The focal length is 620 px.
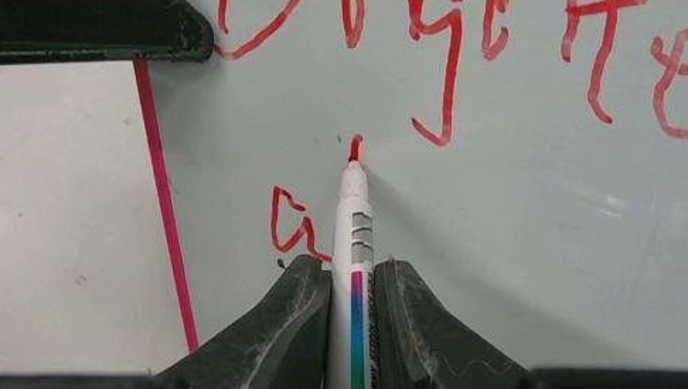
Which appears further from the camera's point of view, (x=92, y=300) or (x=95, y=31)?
(x=92, y=300)

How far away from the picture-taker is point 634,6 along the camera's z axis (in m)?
0.14

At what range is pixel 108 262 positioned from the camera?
384 mm

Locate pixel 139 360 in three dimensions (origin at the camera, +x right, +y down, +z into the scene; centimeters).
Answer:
(-11.3, 9.2, 34.4)

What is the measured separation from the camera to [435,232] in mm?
192

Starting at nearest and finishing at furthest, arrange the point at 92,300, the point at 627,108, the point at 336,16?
the point at 627,108 < the point at 336,16 < the point at 92,300

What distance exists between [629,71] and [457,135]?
4.9 cm

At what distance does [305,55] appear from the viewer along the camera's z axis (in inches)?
7.52

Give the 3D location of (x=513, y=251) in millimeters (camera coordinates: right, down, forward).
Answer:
(51, 17, 182)

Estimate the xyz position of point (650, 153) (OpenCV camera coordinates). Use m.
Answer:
(0.078, -0.010, 0.153)

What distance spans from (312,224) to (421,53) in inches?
2.92

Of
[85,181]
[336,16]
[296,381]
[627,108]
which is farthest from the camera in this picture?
[85,181]

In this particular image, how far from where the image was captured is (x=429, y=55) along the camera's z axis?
17.2 cm

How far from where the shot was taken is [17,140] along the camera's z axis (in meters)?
0.47

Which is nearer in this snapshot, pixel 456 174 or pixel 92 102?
pixel 456 174

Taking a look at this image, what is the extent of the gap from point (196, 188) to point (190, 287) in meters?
0.05

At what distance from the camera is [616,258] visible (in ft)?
0.55

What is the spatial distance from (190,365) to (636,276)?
0.433ft

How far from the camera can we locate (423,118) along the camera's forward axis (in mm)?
180

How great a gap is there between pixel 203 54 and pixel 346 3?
5.4 cm

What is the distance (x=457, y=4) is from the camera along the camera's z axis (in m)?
0.16

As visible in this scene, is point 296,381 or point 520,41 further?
point 520,41

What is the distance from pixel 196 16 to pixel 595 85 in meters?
0.12
